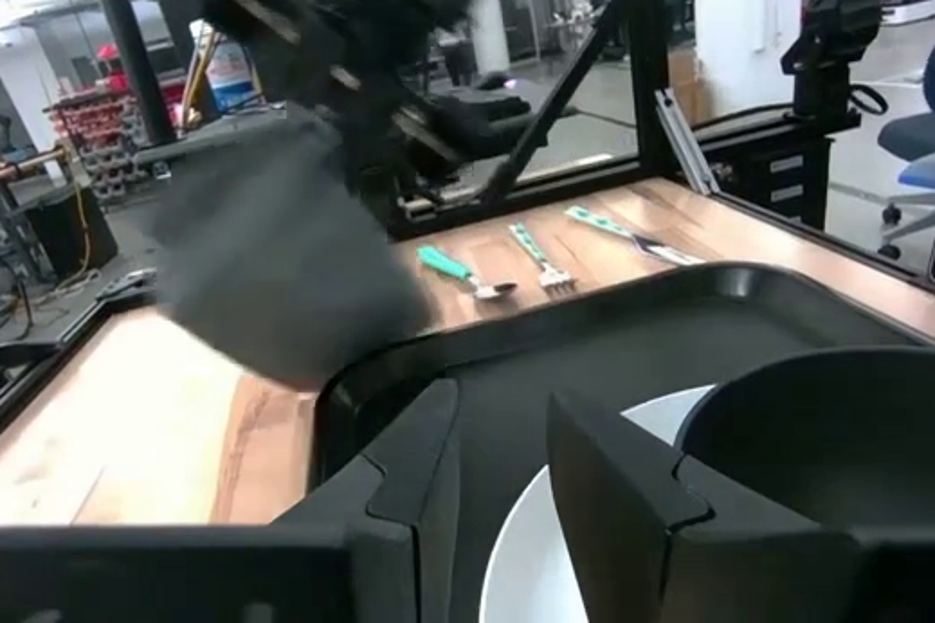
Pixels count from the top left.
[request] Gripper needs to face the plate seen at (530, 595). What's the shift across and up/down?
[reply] 2.2 cm to the right and 13.6 cm down to line up with the plate.
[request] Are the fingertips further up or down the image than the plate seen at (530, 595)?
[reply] The fingertips are further up in the image.
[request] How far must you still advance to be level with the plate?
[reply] 8.5 cm ahead.
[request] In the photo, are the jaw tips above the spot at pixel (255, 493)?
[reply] Yes.
